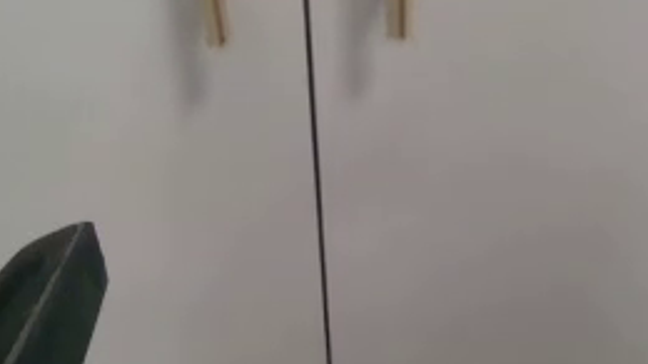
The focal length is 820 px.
Operator: Report the depth value at point (469, 183). I need it in millimetres.
Robot: 455 mm.
Operator: Between point (185, 213) and point (18, 125), how far is it? I need it in millimetres.
Robot: 97 mm.
Operator: How far off is point (18, 125) from whoever took this picture? I need it in millimetres.
Robot: 415 mm.
Operator: Depth of point (562, 31) from the viewer? I need it in millimetres.
Robot: 403 mm.
Operator: quick q: point (6, 48) farther from cam than point (185, 213)? Answer yes or no.
Robot: No.
Operator: How far is point (123, 163) from me, looking through this camera? I need it in millimetres.
Robot: 433 mm.
Operator: Length of the straight line joining point (469, 183) and point (6, 48)? I need it in millimetres.
Robot: 245 mm.
Operator: Point (153, 78) from point (123, 163), distance? I need it in millimetres.
Robot: 54 mm.
